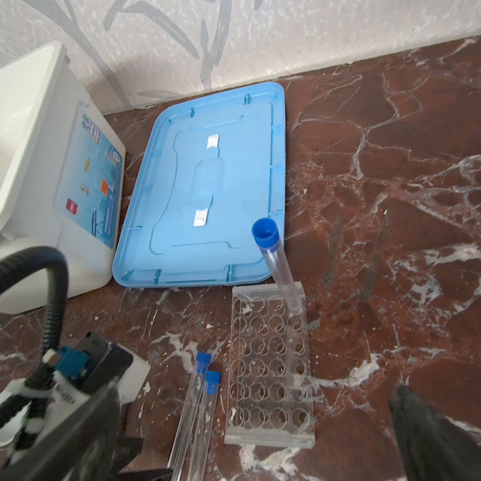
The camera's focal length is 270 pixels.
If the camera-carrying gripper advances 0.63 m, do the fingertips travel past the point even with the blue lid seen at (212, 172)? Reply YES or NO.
YES.
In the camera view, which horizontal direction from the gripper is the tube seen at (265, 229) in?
right
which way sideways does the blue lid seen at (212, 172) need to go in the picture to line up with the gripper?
right
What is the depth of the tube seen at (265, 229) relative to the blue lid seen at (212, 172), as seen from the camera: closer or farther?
closer
